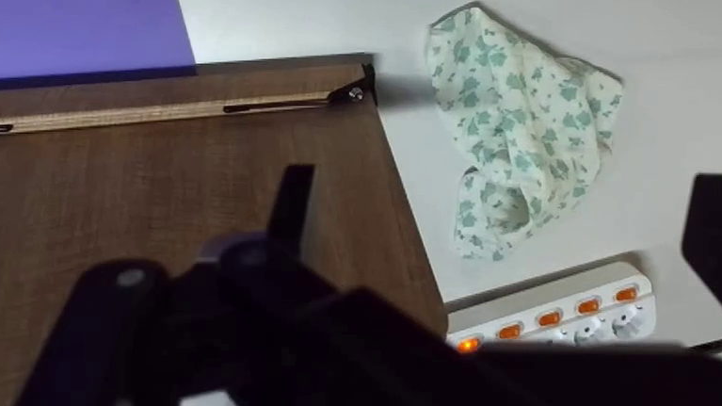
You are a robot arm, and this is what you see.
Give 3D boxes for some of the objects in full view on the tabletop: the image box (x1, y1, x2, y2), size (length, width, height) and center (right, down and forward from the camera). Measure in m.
floral cloth: [425, 7, 623, 261]; [0.232, 0.173, 0.067]; [0.161, -0.065, 0.615] m

